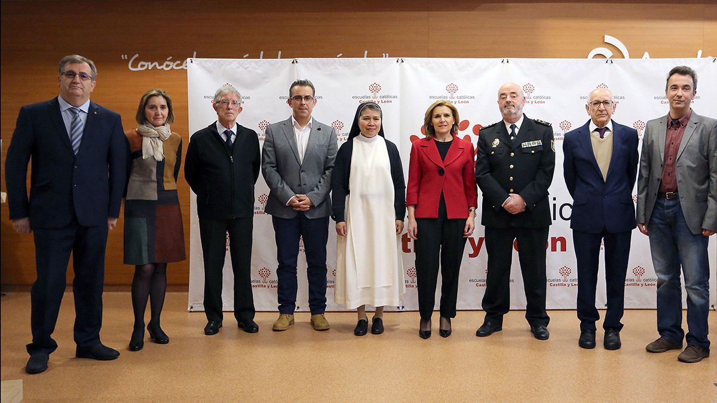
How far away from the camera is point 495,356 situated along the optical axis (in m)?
3.58

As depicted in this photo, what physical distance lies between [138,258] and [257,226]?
144 centimetres

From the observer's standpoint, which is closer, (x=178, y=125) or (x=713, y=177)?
(x=713, y=177)

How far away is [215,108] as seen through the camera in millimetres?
4227

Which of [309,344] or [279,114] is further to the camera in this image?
[279,114]

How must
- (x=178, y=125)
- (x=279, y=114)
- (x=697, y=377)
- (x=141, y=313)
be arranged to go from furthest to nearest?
(x=178, y=125) → (x=279, y=114) → (x=141, y=313) → (x=697, y=377)

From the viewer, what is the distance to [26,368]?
3.30m

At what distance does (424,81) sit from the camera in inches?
198

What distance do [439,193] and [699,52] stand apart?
3594mm

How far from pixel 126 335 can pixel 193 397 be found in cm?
157

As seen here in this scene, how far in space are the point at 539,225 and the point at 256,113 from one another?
8.47ft

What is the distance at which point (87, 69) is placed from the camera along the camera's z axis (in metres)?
3.35

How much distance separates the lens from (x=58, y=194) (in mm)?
3295

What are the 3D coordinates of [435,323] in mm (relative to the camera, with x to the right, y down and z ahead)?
(616, 970, 4520)

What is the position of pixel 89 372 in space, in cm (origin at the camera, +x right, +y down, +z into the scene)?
(-156, 99, 329)

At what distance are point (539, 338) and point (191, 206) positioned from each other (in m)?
3.04

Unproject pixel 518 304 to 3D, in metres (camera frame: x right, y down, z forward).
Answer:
(1.41, 0.91, 5.00)

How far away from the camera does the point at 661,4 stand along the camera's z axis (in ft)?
18.8

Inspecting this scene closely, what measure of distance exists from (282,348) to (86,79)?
2.07 metres

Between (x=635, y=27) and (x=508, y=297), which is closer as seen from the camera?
(x=508, y=297)

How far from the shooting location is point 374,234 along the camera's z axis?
411 cm

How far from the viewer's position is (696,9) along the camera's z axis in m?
5.73

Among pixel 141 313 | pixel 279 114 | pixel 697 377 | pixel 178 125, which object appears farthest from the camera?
pixel 178 125
